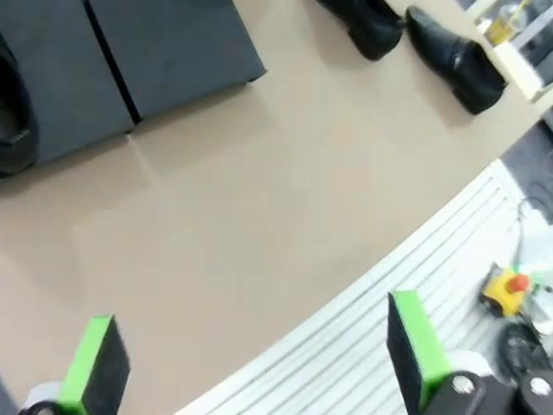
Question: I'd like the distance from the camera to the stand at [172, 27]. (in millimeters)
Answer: 638 millimeters

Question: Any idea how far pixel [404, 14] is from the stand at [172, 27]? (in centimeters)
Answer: 57.9 centimeters

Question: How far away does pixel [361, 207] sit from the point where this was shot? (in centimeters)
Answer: 76.4 centimeters

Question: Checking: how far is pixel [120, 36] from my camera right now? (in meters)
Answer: 0.598 meters

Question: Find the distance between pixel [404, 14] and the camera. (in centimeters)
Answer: 98.7 centimeters

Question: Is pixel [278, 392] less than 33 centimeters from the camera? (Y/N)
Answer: N

